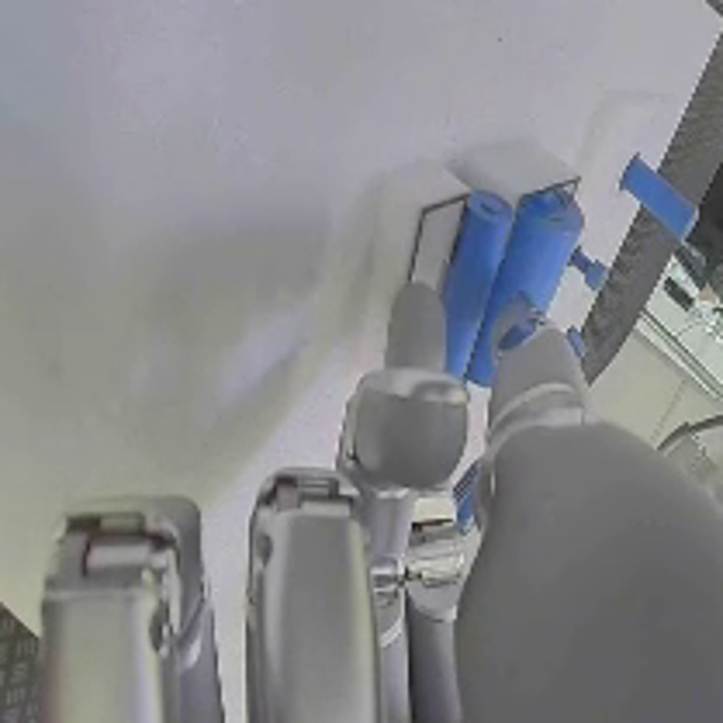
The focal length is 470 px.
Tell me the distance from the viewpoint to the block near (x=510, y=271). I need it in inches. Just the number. 5.7
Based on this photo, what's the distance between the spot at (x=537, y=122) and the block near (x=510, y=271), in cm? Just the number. 4.6
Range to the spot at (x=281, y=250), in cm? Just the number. 10.8
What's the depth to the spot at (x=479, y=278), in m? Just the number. 0.136
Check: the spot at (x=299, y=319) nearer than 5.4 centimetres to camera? nope
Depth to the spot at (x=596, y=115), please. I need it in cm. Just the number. 17.3
